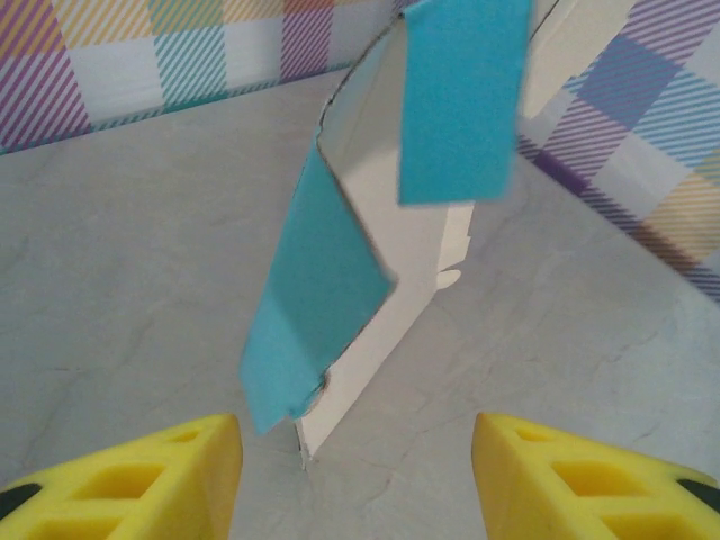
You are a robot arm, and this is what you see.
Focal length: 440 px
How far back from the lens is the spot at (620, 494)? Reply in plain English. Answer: The spot at (620, 494) sits 6.7 centimeters from the camera.
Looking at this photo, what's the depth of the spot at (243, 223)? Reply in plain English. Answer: In this image, the depth of the spot at (243, 223) is roughly 44.6 centimeters.
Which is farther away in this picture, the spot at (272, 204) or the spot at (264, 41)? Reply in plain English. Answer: When the spot at (272, 204) and the spot at (264, 41) are compared by camera distance, the farther is the spot at (264, 41).
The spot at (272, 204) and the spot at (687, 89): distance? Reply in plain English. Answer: Measured in 3D, the distance from the spot at (272, 204) to the spot at (687, 89) is 50.7 centimeters.
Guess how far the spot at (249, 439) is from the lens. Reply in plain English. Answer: The camera sees the spot at (249, 439) at a depth of 32.1 centimeters.
